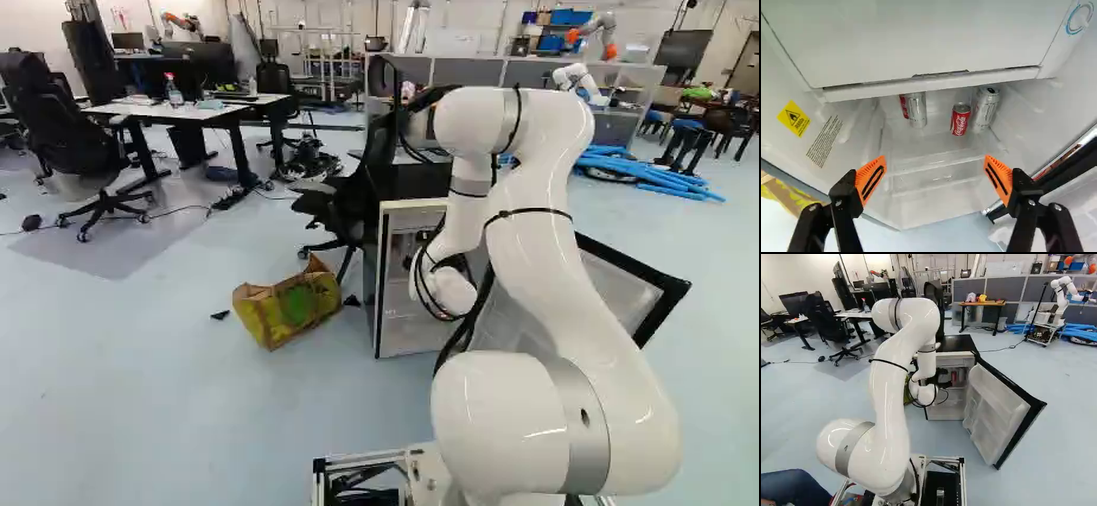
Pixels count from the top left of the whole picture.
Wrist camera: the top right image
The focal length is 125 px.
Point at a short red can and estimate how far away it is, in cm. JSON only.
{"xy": [960, 121], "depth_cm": 38.5}
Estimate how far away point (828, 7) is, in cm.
10.2
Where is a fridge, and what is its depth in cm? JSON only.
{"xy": [1040, 99], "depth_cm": 25.9}
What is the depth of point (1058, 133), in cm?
23.5
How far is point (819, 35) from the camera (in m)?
0.12
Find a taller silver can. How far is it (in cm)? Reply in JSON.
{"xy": [985, 111], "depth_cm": 36.6}
